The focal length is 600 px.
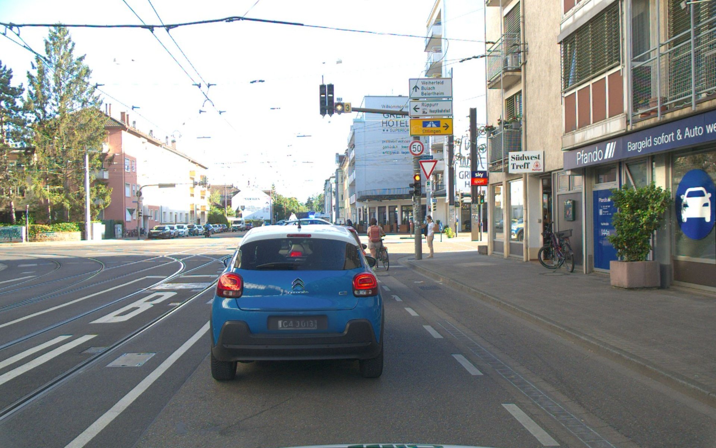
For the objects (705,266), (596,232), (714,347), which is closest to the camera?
(714,347)

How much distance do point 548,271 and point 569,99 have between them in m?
4.08

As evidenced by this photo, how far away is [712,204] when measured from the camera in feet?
34.1

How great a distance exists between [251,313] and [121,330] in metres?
4.09

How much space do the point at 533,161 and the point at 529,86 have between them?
2578 millimetres

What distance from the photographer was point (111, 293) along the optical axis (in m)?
13.0

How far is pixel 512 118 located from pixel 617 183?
608 centimetres

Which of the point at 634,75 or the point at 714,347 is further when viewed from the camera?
the point at 634,75

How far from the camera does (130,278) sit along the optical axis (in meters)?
16.8

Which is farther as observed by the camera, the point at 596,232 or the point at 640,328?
the point at 596,232

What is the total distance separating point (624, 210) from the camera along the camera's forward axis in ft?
38.4

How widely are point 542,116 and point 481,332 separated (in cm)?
1075

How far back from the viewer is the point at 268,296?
5524mm

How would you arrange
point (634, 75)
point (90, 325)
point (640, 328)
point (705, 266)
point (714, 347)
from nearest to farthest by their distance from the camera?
point (714, 347)
point (640, 328)
point (90, 325)
point (705, 266)
point (634, 75)

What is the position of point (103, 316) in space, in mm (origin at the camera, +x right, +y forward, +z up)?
(-4308, 9967, -1510)

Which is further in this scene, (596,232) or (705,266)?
(596,232)

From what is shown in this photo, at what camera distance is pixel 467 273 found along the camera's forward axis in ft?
53.2

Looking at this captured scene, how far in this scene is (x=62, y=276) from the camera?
17500 millimetres

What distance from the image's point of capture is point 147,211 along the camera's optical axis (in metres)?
77.7

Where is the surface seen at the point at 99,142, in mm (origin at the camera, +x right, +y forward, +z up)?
(-25605, 58339, 7242)

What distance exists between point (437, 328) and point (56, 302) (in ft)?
25.1

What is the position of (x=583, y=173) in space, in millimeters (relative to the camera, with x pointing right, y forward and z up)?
(5395, 14806, 1099)

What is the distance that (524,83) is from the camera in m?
19.0
